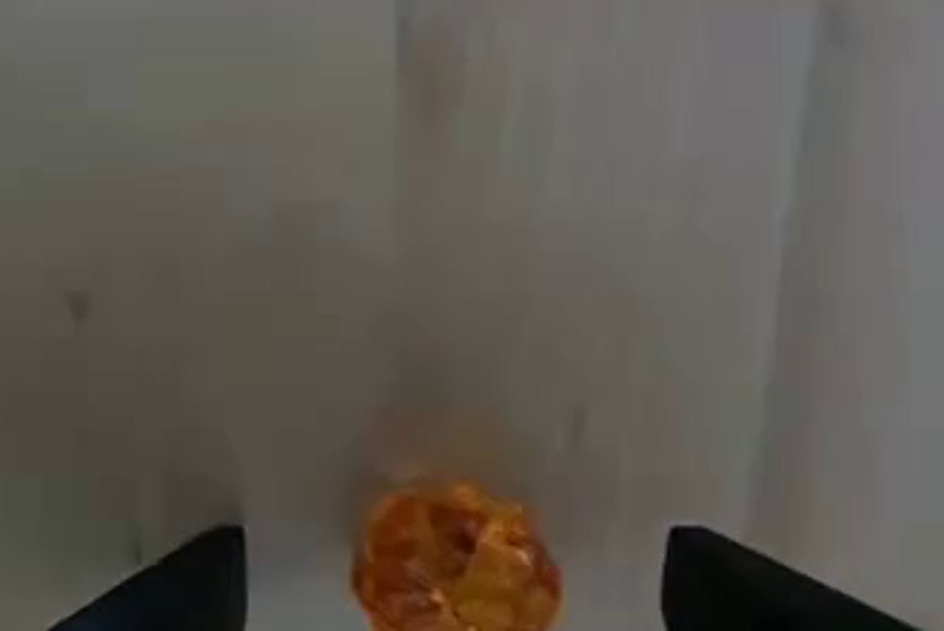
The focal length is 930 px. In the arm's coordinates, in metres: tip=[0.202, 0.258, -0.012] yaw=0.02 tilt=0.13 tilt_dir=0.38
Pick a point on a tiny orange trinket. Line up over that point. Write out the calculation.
Tiny orange trinket: pixel (454, 578)
Where the gripper would land: (463, 557)
Error right in the image ≈ -0.003 m
Error up in the image ≈ 0.001 m
Image right, in the arm's axes = (cos(yaw), sin(yaw)) = (cos(0.02), sin(0.02)) = (1.000, 0.020)
Image up, in the arm's axes = (-sin(yaw), cos(yaw)) = (-0.020, 1.000)
Move = error right · image right + error up · image up = -0.003 · (1.000, 0.020) + 0.001 · (-0.020, 1.000) = (-0.003, 0.001) m
New position = tip + move = (0.202, 0.258) + (-0.003, 0.001) = (0.199, 0.259) m
Distance to move = √((-0.003)² + 0.001²) = 0.003 m
Lined up to begin with (within 0.02 m)? 0.003 < 0.02, so yes
